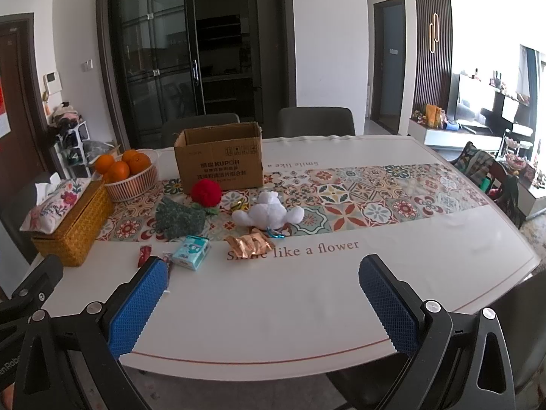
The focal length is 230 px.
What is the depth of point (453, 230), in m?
0.446
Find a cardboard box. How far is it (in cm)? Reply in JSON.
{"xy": [224, 155], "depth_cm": 59.4}
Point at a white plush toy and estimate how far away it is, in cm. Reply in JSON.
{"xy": [268, 213], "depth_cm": 48.9}
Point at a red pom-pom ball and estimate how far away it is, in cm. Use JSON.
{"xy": [205, 193], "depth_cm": 55.1}
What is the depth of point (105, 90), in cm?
150.5
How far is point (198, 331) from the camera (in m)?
0.315
